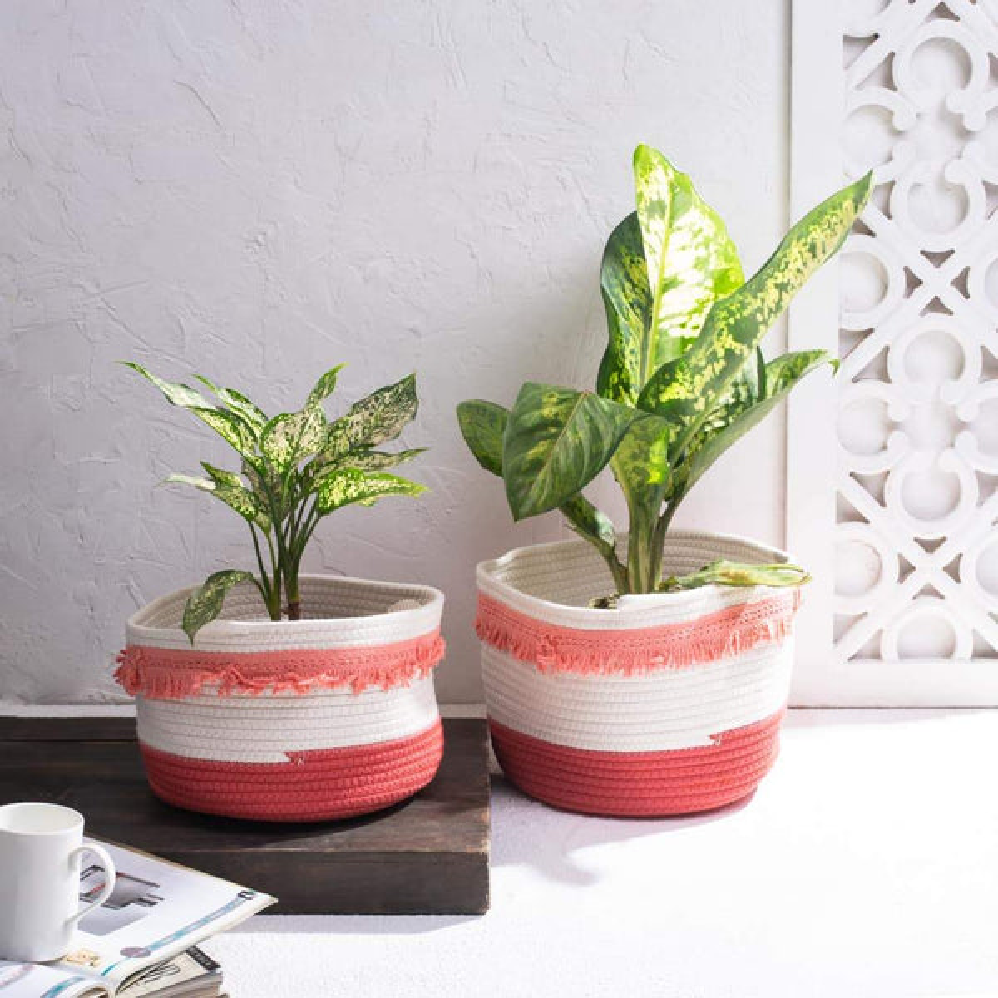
Query: How far into the scene is the fringe trim on basket at 275,667, counting from the camera? (Unit: m) Answer in JSON.
Result: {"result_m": 1.49}
Query: How far is the potted plant at 647,599 located from point 852,509? (Unit: m) Answer in JSON.
Result: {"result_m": 0.41}
Query: Which of the two, the magazine page at 150,917 or the basket rim at 626,614, is further from the camera? Answer in JSON.
Result: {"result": "basket rim"}
Query: Please report the distance between the lens and the cotton rope basket at 290,702. (Unit: m) Answer in JSON.
Result: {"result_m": 1.49}
Query: Distance of the potted plant at 647,599 from the lens? (Unit: m) Answer in JSON.
Result: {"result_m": 1.58}
Query: In this picture, how far from the camera is point 852,509? (Unit: m) Answer in JSON.
Result: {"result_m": 1.92}
Query: am i right that point 405,47 is further from camera than point 701,591
Answer in JSON.
Result: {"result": true}
Query: From the camera, how far is point 143,411? (Unit: m) Answer in JSON.
Result: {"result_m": 1.87}
